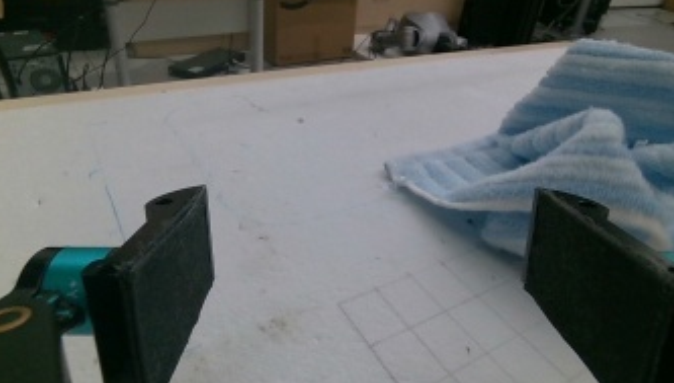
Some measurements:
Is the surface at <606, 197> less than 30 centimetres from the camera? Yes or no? yes
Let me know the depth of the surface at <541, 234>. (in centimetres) 9.7 centimetres
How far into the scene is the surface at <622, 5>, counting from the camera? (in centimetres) 387.9 centimetres
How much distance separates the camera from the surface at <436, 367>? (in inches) 6.5 inches
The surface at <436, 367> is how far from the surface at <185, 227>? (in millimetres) 121 millimetres
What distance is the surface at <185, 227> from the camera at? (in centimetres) 8.4 centimetres
